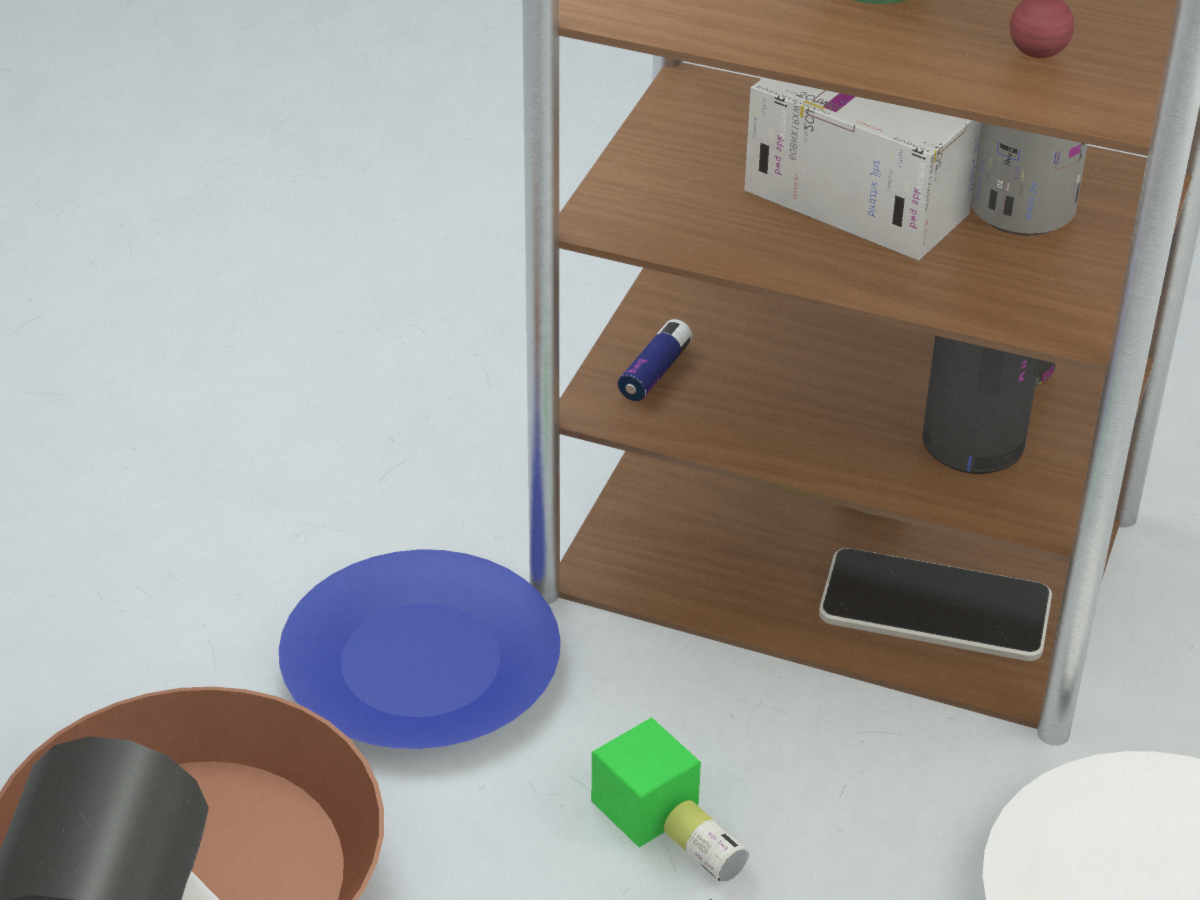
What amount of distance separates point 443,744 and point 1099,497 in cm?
44.0

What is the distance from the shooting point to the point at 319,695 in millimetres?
1515

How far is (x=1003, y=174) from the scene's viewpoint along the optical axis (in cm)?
139.5

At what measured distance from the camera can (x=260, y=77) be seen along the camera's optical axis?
2.133 metres

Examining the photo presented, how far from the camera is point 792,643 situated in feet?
5.143

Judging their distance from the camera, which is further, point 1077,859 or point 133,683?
point 133,683

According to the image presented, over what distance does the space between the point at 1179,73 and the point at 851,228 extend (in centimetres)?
28.1

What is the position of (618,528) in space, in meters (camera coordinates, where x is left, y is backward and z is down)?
(-0.013, -1.655, 0.056)

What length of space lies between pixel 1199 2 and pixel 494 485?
2.315 ft

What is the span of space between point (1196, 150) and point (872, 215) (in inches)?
8.89

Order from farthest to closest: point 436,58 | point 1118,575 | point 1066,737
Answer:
point 436,58, point 1118,575, point 1066,737

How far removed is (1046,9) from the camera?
4.174 ft

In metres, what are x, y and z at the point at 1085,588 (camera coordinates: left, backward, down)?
(-0.297, -1.415, 0.085)

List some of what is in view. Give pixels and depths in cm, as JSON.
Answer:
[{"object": "ball", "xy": [1042, 27], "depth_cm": 127.2}, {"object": "phone", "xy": [936, 604], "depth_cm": 158.6}]

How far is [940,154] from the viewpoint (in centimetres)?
136.2

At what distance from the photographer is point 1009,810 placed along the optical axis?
143.3cm

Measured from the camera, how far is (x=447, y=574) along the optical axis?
160.6 cm
